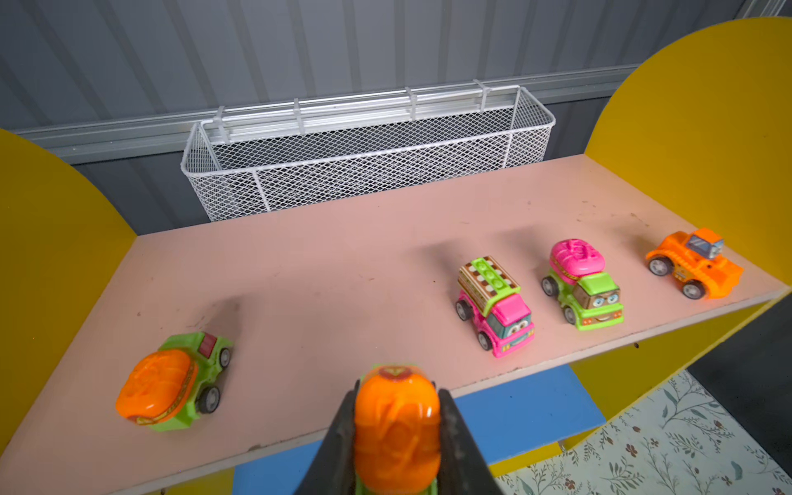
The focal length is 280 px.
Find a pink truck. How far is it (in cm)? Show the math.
Pixel: (491, 301)
Edges: (473, 321), (519, 286)
Size in the image = √((519 − 473)² + (321 − 286)²) = 58 px
Actual size ≈ 3.4 cm
Distance from the camera = focal length × actual size ÷ size in the image = 280 × 3.4 ÷ 58 = 16.4 cm
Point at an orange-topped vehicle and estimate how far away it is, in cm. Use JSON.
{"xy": [689, 256], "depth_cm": 18.9}
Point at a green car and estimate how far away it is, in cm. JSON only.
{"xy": [169, 392], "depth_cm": 13.0}
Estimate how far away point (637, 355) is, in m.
0.317
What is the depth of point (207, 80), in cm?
31.0
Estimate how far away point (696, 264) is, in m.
0.186
